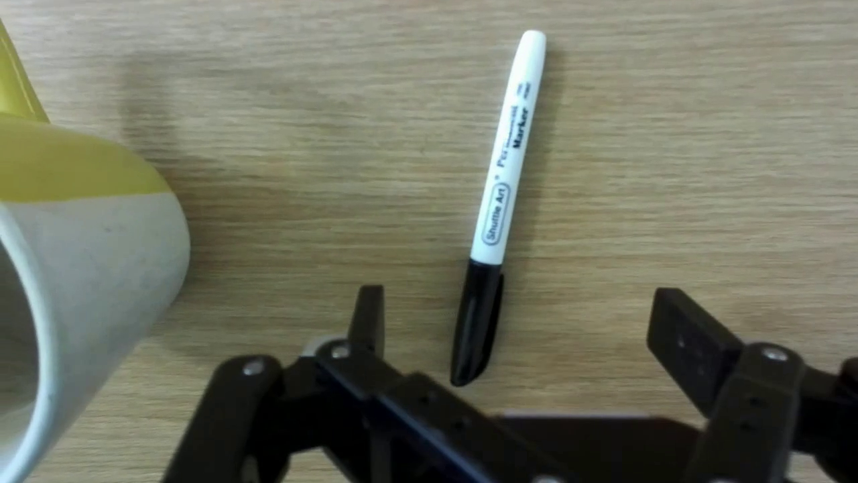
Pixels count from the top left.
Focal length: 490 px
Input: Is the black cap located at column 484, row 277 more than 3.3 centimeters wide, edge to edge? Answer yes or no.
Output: No.
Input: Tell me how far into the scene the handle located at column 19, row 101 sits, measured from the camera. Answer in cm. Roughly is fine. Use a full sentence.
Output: The handle located at column 19, row 101 sits 16 centimeters from the camera.
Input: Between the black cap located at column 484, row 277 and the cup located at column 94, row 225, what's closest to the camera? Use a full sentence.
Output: Measured from the camera, the closer of the black cap located at column 484, row 277 and the cup located at column 94, row 225 is the cup.
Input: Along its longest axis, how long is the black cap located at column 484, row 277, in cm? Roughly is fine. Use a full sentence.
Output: In real life, the black cap located at column 484, row 277 is about 5 centimeters long.
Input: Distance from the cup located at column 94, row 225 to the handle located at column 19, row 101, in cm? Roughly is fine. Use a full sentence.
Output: Measured point to point, the handle located at column 19, row 101 and the cup located at column 94, row 225 are 7 centimeters apart.
